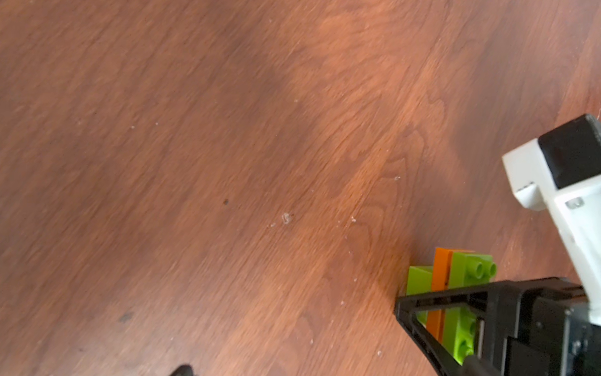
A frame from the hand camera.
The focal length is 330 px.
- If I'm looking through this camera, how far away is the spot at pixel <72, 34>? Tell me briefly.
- The depth is 128mm.
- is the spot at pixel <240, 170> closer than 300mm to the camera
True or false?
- True
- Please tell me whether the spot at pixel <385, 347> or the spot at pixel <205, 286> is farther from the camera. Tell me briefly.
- The spot at pixel <385, 347> is further away.
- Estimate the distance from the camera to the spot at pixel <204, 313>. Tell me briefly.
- 157mm from the camera.
